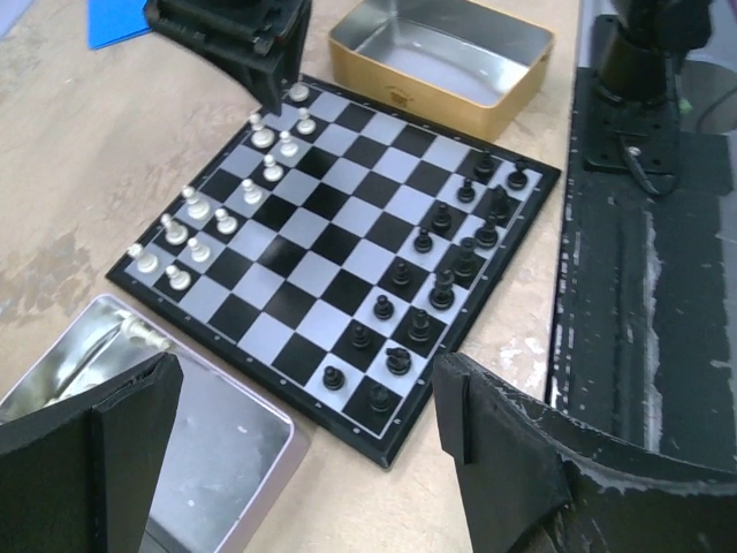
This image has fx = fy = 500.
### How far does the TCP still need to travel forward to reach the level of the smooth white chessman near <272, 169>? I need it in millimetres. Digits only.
292

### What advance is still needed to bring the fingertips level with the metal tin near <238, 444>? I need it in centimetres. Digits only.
7.0

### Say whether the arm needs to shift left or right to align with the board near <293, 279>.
left

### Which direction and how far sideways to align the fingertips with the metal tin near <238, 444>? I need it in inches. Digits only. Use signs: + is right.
-2.5

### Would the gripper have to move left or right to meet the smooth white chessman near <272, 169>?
left

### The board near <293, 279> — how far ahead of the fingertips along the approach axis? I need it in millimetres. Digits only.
186

